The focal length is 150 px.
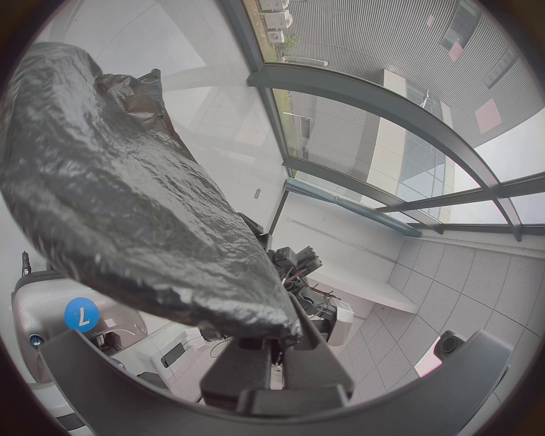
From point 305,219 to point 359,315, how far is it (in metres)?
2.530

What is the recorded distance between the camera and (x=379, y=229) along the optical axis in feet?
8.552

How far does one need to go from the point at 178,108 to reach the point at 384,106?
94.0cm

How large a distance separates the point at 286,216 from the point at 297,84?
2.516 metres

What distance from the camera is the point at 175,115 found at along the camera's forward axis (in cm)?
43.4

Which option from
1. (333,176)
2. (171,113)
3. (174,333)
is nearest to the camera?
(174,333)

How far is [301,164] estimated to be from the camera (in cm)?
201.7

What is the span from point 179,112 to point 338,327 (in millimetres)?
903

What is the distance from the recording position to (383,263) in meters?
2.554

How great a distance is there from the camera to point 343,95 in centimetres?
56.4

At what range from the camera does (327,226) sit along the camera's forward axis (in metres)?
2.847

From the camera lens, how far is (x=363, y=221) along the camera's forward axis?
2687 millimetres

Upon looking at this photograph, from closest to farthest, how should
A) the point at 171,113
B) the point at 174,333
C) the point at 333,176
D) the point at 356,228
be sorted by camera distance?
the point at 174,333 → the point at 171,113 → the point at 333,176 → the point at 356,228

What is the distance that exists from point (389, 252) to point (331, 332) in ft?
10.517

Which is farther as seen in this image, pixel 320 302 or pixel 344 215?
pixel 344 215

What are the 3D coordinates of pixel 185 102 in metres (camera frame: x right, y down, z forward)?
(-0.350, -0.465, 0.439)

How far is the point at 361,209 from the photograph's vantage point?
97.88 inches

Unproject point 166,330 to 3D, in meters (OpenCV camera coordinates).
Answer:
(-0.285, 0.297, 0.279)

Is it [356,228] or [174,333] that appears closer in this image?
[174,333]

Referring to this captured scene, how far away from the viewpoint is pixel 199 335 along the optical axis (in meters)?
0.346

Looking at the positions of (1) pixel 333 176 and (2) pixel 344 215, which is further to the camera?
(2) pixel 344 215

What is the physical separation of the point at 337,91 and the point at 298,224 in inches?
99.53

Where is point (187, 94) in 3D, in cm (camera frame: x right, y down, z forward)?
(-34.1, -49.4, 42.3)
